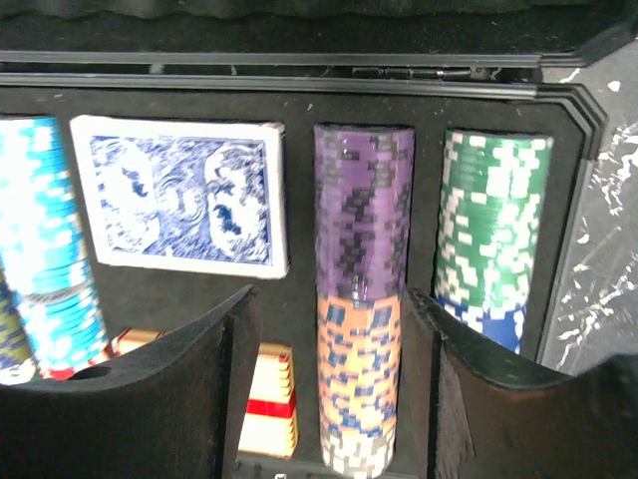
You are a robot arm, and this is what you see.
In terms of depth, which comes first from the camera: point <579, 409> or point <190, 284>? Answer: point <579, 409>
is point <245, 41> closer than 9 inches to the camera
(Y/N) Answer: Y
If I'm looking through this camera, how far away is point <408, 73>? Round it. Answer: 6 inches
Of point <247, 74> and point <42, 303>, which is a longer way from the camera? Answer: point <42, 303>
